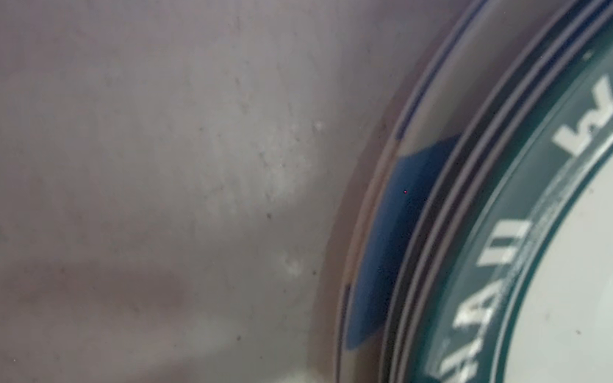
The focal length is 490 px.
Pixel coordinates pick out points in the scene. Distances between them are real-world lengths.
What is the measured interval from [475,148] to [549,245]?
0.026 m

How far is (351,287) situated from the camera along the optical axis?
0.309ft

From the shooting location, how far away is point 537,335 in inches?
3.74

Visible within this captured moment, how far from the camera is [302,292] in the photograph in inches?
4.28

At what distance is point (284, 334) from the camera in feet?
0.365

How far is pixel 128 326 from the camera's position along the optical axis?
0.330 feet

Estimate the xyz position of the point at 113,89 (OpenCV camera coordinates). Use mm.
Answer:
(-30, -16, 85)

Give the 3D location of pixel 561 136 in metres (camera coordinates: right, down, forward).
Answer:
(0.039, -0.008, 0.069)

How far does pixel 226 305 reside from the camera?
105 mm

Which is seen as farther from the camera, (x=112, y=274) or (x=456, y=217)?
(x=112, y=274)

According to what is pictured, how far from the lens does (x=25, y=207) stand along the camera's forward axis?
8.8cm

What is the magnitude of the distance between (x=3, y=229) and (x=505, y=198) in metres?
0.080

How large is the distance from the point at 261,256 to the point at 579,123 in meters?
0.064

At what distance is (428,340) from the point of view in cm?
8.0

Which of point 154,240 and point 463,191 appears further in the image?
point 154,240

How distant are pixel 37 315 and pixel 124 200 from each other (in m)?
0.024

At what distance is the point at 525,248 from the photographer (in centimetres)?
7.8

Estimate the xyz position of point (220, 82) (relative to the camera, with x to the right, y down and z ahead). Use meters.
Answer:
(-0.014, -0.018, 0.089)
